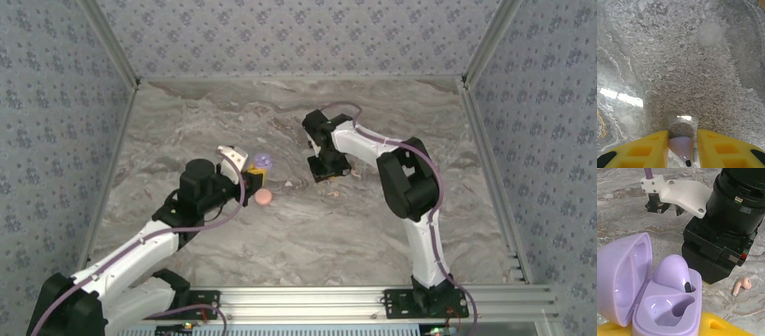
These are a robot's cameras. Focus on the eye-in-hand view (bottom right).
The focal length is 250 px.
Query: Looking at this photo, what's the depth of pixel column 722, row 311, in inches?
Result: roughly 12.2 inches
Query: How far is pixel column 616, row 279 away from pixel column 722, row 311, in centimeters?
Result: roughly 25.8 centimeters
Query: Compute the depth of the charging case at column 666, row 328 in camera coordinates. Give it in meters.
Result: roughly 0.070 meters
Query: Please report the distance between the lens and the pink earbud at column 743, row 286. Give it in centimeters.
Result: roughly 33.4 centimeters
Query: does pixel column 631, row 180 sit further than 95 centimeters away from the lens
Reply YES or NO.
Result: NO
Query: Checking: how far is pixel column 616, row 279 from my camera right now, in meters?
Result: roughly 0.069 meters
